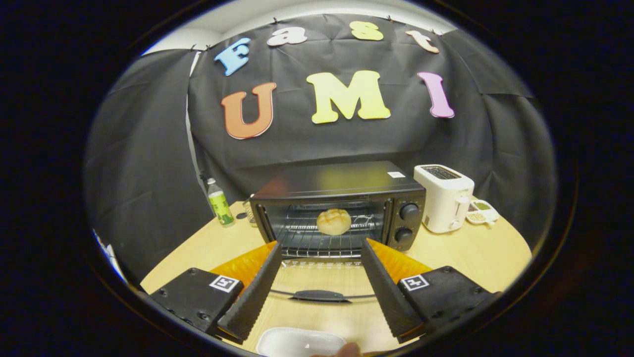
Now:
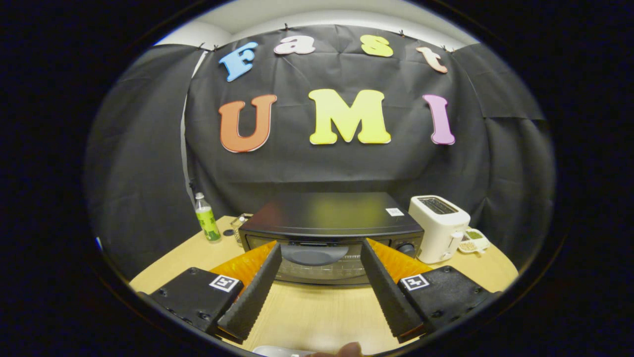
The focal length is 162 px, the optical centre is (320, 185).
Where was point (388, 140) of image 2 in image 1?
[388, 114]
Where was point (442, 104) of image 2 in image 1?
[437, 81]
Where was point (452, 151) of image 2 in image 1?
[453, 125]
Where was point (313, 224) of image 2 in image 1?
[319, 187]
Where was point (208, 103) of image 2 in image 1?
[210, 98]
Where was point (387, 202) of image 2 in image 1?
[389, 167]
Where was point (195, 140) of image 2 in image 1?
[201, 133]
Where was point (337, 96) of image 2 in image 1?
[334, 78]
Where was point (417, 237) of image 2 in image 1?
[420, 197]
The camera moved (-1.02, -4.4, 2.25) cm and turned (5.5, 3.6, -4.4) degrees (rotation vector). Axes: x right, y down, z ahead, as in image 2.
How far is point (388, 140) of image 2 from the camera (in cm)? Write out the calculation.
Match in image 1: (388, 114)
Lens distortion: too large to triangulate
Estimated depth ≈ 61.3 cm
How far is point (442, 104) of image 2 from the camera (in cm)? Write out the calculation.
Match in image 1: (437, 81)
Lens distortion: too large to triangulate
Estimated depth ≈ 54.3 cm
